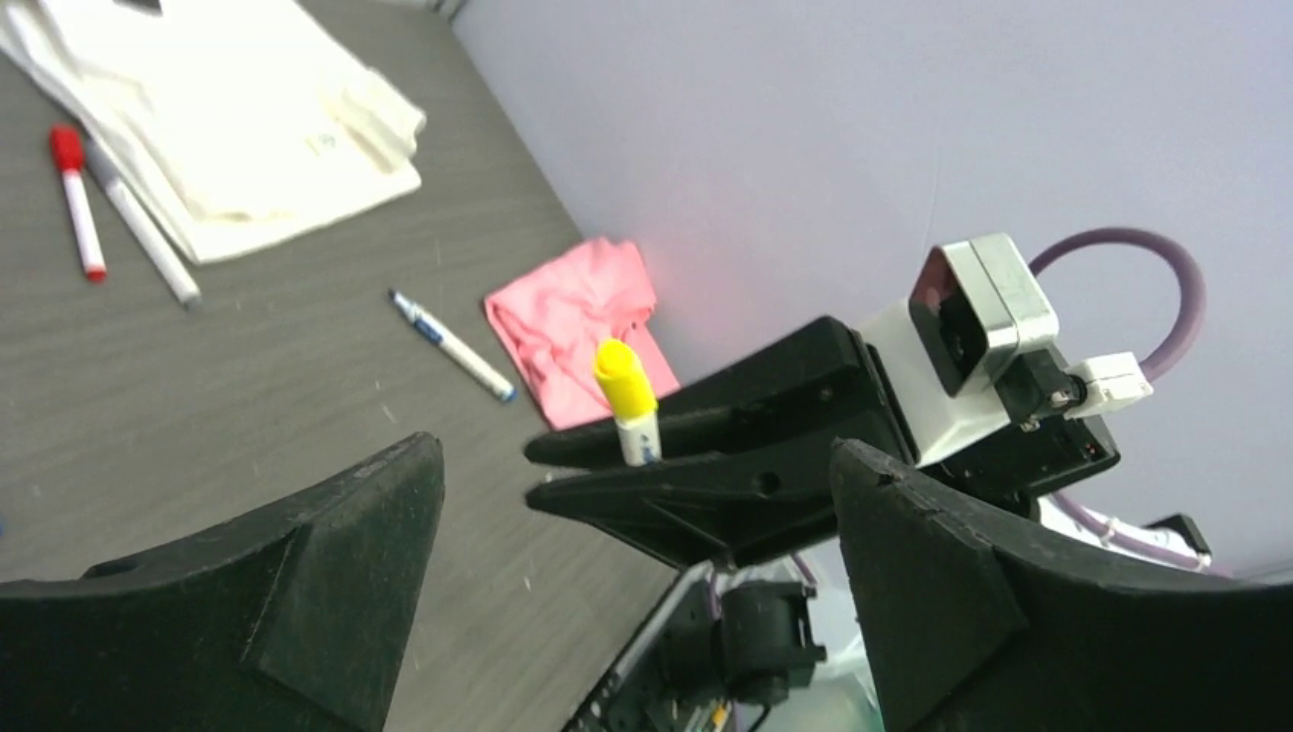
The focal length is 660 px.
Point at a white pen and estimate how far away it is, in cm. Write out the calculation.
Location: (101, 168)
Endpoints: (86, 145), (197, 305)
Size in pixels = sqrt((197 - 86)^2 + (305 - 145)^2) = 195 px
True size: about 12.4 cm
Distance from the camera = focal length * true size / size in pixels = 660 * 12.4 / 195 = 42.0 cm
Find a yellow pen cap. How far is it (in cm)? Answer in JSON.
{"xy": [616, 366], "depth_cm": 17.9}
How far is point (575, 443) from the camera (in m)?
0.23
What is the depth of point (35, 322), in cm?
36.2
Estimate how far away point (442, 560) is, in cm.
47.7
